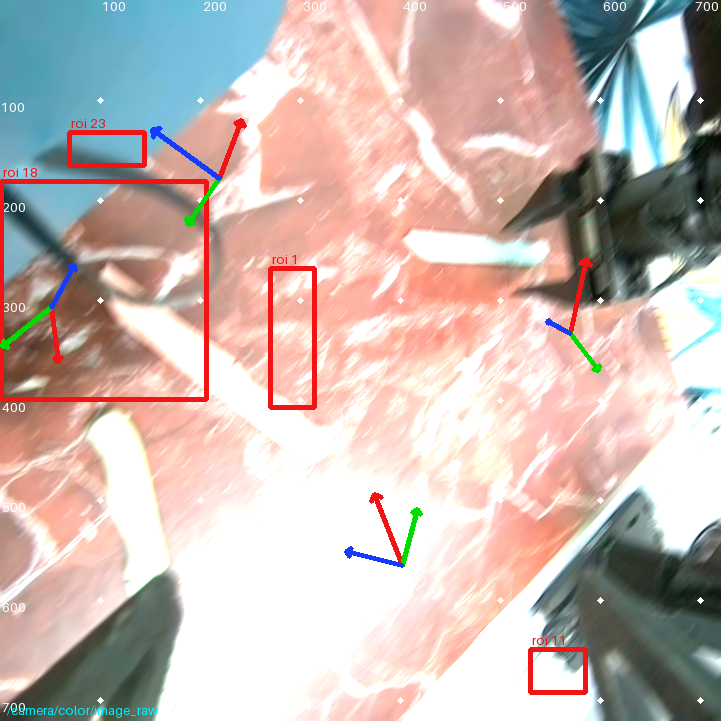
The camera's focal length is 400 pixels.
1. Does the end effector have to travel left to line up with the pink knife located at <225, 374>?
yes
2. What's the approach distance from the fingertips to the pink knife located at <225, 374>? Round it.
approx. 16 cm
